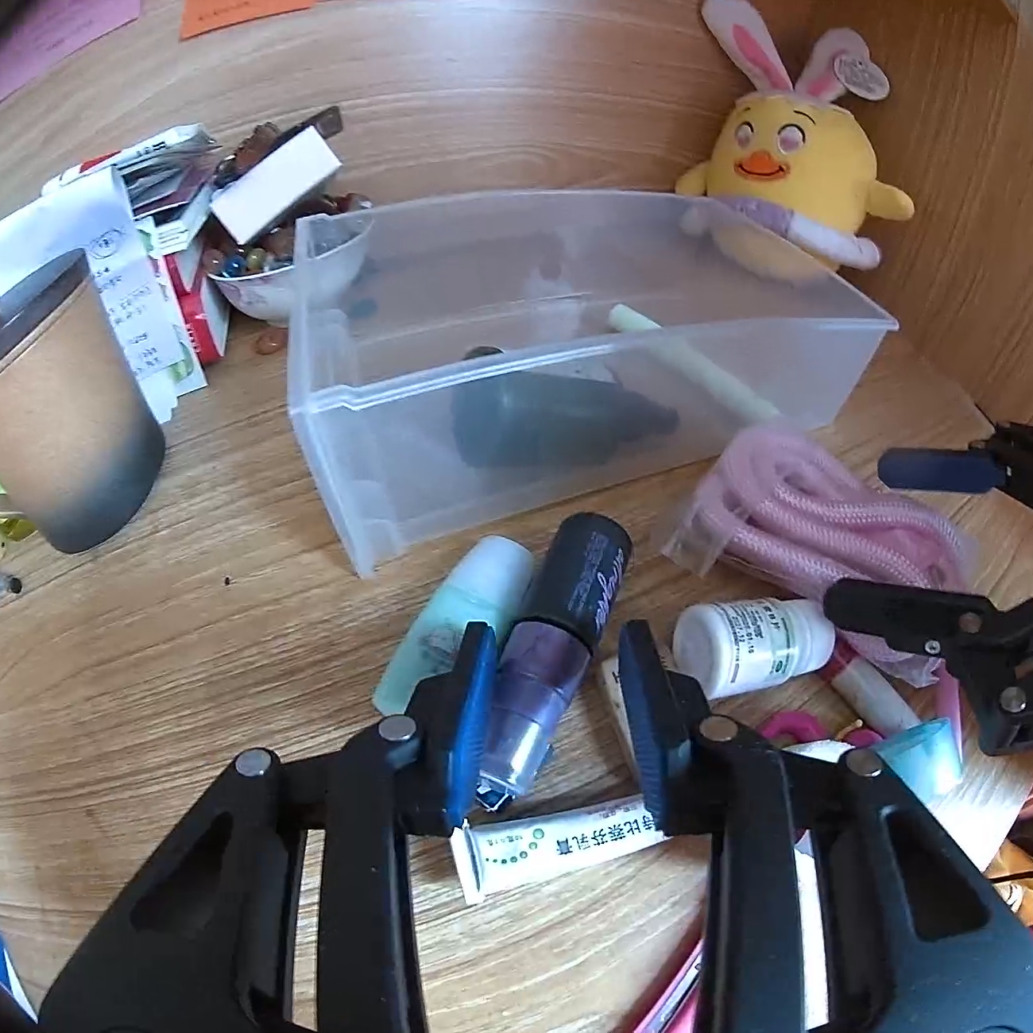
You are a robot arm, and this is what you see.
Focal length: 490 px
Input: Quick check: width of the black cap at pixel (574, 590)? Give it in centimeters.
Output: Probably around 2.4 cm.
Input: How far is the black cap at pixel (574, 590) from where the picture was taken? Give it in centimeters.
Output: I'd say 13.7 cm.
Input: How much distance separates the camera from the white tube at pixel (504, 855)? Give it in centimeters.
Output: Close to 10.3 cm.
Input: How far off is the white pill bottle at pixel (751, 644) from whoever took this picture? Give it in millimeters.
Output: It's about 127 mm away.
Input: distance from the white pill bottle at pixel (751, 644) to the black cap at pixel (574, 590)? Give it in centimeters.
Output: Roughly 5.3 cm.
